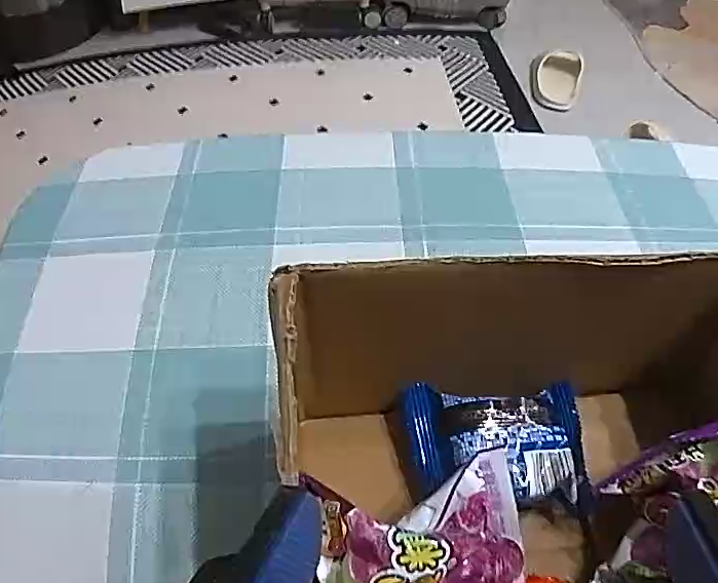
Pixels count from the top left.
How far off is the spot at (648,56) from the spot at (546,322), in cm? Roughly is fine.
~163 cm
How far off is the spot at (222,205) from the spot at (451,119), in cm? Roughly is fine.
~95 cm
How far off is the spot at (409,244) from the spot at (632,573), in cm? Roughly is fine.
~23 cm
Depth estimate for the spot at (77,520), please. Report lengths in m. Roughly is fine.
~0.26 m
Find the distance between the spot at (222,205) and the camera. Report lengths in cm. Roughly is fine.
~40 cm
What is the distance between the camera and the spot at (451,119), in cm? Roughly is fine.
~126 cm
